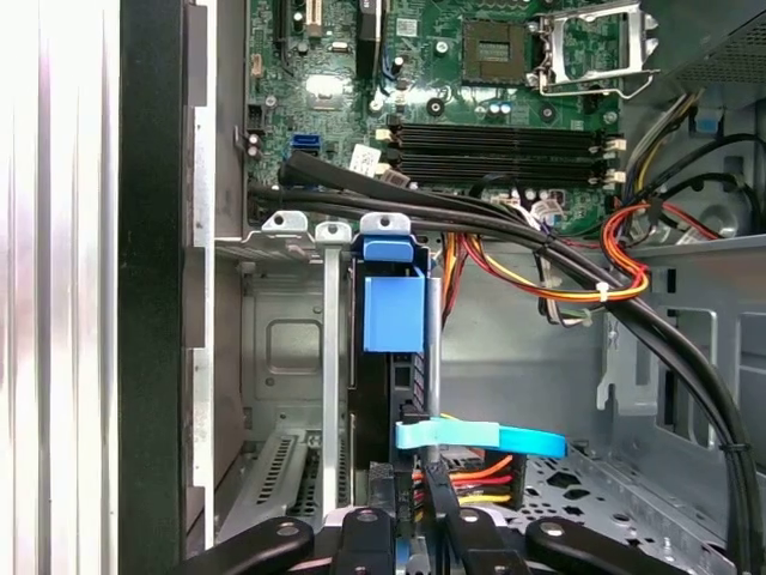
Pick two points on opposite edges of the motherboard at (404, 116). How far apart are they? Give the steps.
True size ≈ 24.1 cm
Opposite edges: (248, 116), (619, 116)
Apparent size = 619 - 248 = 371 px
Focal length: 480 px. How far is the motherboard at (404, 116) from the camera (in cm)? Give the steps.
Depth = focal length · true size / apparent size = 480 · 24.1 / 371 = 31.2 cm
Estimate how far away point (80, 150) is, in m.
0.306
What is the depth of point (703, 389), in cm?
20.9
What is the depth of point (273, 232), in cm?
16.5
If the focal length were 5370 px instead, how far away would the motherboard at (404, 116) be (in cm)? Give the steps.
Depth = focal length · true size / apparent size = 5370 · 24.1 / 371 = 348.8 cm
